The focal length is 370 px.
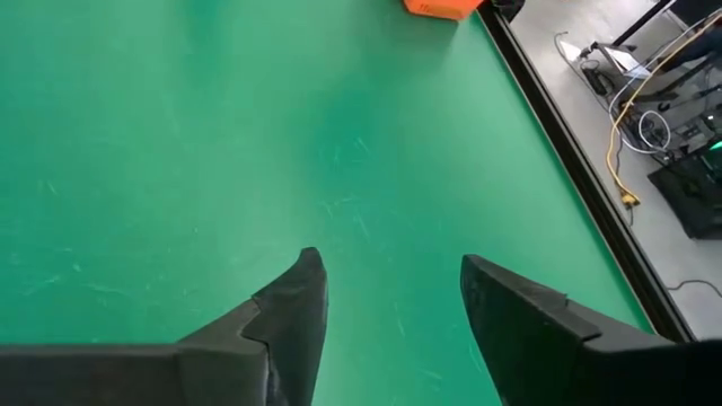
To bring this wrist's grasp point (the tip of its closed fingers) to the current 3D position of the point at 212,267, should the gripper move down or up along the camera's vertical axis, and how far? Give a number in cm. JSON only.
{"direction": "down", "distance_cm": 2.1}

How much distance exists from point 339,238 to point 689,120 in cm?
301.6

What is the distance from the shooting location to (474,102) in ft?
1.391

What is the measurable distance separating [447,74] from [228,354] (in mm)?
434

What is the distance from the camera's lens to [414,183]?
1.072 feet

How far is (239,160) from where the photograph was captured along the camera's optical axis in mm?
270

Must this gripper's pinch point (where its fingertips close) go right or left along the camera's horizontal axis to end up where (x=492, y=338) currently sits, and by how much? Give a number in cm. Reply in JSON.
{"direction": "right", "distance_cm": 2.1}

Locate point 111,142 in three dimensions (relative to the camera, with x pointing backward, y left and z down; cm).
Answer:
(-24.0, 16.9, -4.1)

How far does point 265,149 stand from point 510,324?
24.0 cm

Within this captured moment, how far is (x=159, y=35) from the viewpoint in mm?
296

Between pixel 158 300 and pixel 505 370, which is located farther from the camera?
pixel 158 300

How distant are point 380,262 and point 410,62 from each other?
24.8cm

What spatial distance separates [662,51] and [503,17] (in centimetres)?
283.9

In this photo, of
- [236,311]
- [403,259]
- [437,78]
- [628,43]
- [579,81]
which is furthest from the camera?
[628,43]

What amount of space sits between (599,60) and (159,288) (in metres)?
3.233

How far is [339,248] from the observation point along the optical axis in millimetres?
267

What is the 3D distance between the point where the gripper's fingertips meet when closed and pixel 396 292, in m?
0.165

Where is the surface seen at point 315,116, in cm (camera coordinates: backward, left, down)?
(-31.9, 4.4, -7.6)

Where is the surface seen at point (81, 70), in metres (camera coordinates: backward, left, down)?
(-0.256, 0.201, -0.094)

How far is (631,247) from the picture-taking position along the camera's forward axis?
1.249ft

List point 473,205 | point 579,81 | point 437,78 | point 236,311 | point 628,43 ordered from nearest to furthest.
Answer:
1. point 236,311
2. point 473,205
3. point 437,78
4. point 579,81
5. point 628,43

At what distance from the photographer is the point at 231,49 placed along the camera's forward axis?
0.319 metres

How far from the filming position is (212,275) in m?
0.224

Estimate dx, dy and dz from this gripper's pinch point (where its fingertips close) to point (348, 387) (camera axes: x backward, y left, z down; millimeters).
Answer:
(-114, 21, 94)

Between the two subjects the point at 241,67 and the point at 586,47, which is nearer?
the point at 241,67

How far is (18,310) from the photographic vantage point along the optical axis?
0.181m
